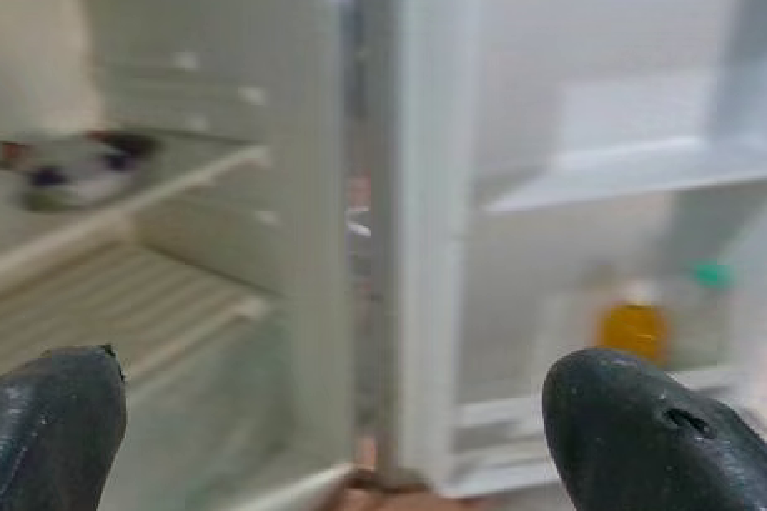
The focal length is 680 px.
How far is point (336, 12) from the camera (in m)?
0.551
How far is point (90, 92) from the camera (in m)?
0.799
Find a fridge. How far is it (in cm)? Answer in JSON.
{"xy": [554, 119], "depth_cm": 61.4}
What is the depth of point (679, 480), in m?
0.071
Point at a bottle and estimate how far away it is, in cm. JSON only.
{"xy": [633, 327], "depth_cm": 72.1}
